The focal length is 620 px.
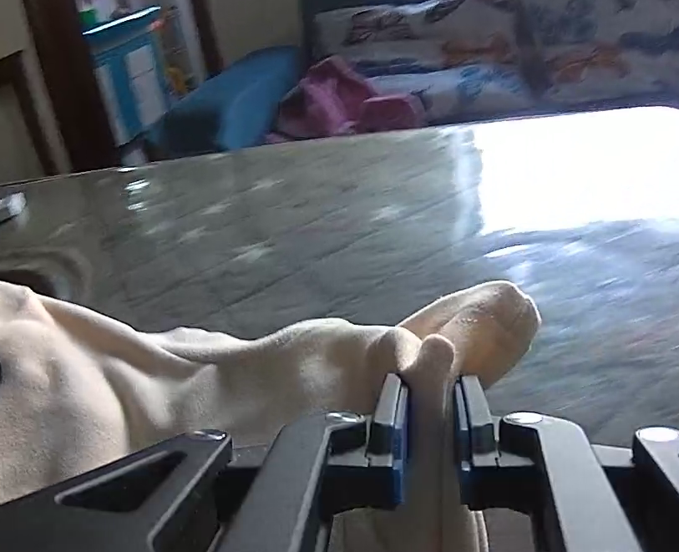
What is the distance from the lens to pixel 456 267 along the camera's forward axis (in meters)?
0.357

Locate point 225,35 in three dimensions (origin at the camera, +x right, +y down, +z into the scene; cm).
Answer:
(-41.5, -82.8, 203.9)

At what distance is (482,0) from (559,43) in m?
0.254

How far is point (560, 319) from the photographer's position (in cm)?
29.3

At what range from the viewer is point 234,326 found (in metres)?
0.354

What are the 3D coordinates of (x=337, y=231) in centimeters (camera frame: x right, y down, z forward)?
(-0.1, -3.0, 42.7)

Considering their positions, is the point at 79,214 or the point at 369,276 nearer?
the point at 369,276

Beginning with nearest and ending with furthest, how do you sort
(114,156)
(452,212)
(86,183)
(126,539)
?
(126,539) < (452,212) < (86,183) < (114,156)

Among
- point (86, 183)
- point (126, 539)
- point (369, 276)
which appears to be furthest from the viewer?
point (86, 183)

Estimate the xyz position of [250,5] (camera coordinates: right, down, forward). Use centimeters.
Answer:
(-32.5, -90.8, 196.2)

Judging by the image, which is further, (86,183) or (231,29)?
(231,29)

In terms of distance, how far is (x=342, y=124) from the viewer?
56.97 inches

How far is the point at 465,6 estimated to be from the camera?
5.293 ft

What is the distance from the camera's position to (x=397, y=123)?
1411 mm

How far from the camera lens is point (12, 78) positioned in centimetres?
225.4

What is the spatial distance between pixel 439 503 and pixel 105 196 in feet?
1.853

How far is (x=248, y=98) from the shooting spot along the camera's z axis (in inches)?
57.78

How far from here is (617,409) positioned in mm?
234

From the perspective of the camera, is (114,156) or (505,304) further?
(114,156)

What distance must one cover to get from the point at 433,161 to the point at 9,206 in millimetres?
470

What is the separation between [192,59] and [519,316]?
435.2 centimetres

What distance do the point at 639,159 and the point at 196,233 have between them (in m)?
0.346

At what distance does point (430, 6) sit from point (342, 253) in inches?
58.08
